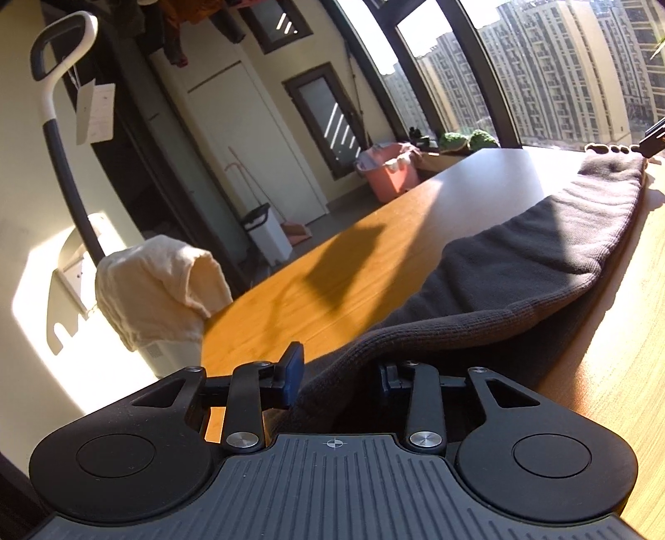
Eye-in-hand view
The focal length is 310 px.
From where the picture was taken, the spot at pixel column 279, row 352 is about 29.3 cm away.
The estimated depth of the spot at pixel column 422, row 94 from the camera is 169.1 cm.
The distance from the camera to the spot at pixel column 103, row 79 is 116.7 cm.
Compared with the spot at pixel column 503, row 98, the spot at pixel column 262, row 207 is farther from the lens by 95.4 cm.
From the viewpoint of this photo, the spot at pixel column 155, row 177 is 137.3 cm away.
